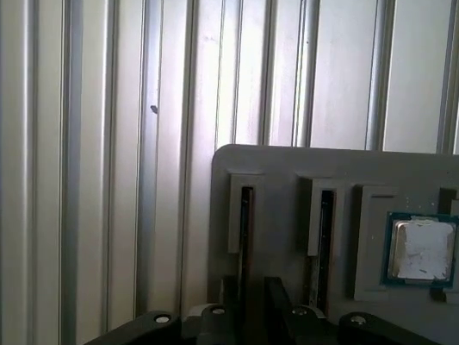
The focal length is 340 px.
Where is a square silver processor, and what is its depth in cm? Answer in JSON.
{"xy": [422, 241], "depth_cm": 16.5}
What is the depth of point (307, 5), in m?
0.17
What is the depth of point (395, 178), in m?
0.17
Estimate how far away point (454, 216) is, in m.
0.17
